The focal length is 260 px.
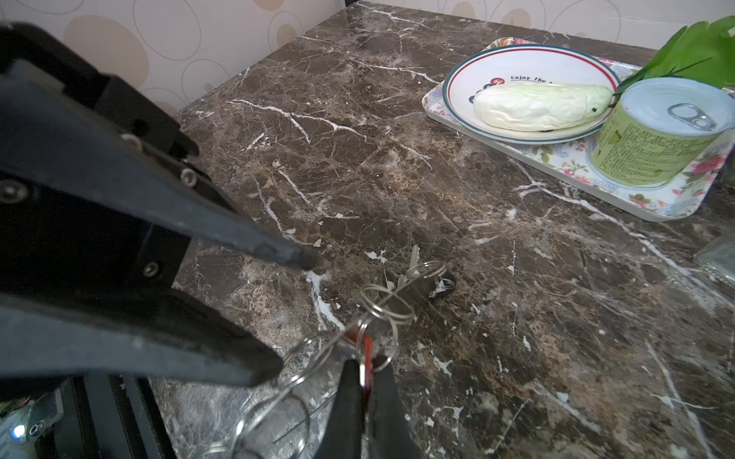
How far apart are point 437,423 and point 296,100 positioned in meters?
0.46

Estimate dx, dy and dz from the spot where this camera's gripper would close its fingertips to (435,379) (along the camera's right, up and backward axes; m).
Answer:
(0.053, -0.060, -0.104)

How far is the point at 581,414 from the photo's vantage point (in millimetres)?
174

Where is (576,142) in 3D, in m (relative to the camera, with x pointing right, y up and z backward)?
(0.240, 0.091, -0.295)

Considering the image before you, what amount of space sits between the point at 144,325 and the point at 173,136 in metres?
0.09

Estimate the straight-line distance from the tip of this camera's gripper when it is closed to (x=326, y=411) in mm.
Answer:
137

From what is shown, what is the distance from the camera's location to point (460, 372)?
0.20 m

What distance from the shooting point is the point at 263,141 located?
15.70 inches

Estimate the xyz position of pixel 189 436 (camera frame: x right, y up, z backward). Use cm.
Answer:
(-14.2, -15.8, -20.6)

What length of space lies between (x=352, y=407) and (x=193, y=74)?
68.3 cm

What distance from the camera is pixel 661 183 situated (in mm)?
244

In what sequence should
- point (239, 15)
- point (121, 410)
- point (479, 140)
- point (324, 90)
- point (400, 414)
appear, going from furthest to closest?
point (239, 15)
point (324, 90)
point (479, 140)
point (121, 410)
point (400, 414)

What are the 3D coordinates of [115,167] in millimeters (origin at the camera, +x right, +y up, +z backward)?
(-61, 13, -62)

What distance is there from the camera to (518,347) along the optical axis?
7.91 inches

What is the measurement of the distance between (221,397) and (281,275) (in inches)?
4.24

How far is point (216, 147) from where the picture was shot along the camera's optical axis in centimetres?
41.1

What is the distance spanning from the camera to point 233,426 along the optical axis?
0.20 m

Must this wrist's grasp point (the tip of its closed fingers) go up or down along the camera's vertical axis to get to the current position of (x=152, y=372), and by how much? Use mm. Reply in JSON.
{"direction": "up", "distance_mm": 20}

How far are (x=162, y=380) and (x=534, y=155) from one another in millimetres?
434

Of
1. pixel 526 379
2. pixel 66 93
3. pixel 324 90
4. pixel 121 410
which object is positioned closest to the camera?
pixel 66 93

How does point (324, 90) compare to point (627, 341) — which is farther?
point (324, 90)

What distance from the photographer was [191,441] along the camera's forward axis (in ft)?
0.67

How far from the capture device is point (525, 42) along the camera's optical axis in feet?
1.31

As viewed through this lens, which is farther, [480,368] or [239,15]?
[239,15]

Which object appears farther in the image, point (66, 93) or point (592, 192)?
point (592, 192)

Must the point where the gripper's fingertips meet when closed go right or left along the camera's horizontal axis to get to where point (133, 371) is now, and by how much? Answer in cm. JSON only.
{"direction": "left", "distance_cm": 5.1}

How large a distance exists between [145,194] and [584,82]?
0.45m
